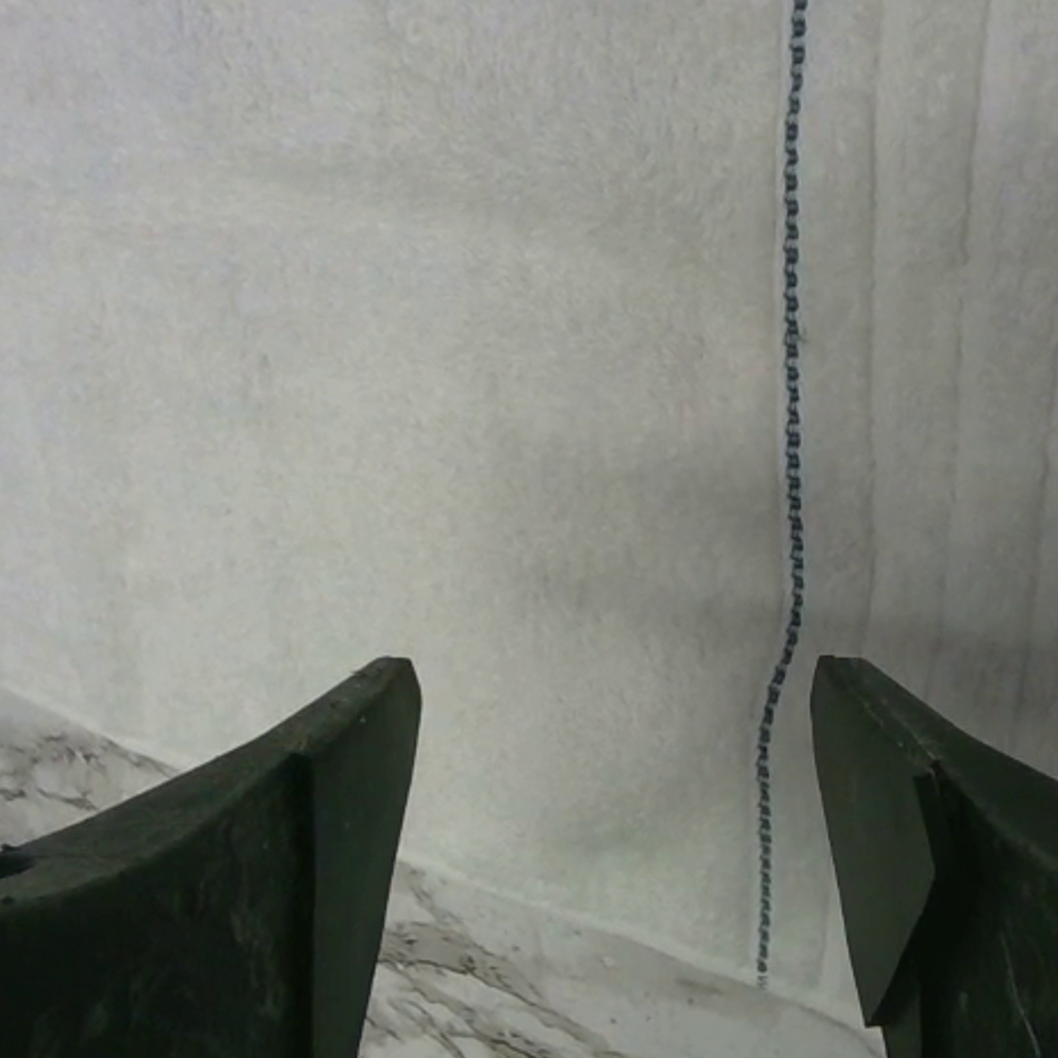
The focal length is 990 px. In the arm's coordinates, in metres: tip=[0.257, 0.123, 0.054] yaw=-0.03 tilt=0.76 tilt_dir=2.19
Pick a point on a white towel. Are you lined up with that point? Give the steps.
White towel: pixel (235, 362)
Going straight down, the gripper lands at: (735, 595)
Gap right in the picture ≈ -0.128 m
Gap up in the picture ≈ 0.036 m
Picture right, in the arm's axes = (cos(yaw), sin(yaw)) = (cos(-0.03), sin(-0.03)) = (1.000, -0.030)
Picture up, in the arm's axes = (-sin(yaw), cos(yaw)) = (0.030, 1.000)
Move = gap right × picture right + gap up × picture up = -0.128 × (1.000, -0.030) + 0.036 × (0.030, 1.000) = (-0.127, 0.040) m
Goal = tip + move = (0.257, 0.123) + (-0.127, 0.040) = (0.130, 0.163) m
Length of the move = √((-0.127)² + 0.040²) = 0.133 m
Lined up (within 0.02 m)? 0.133 ≥ 0.02, so no
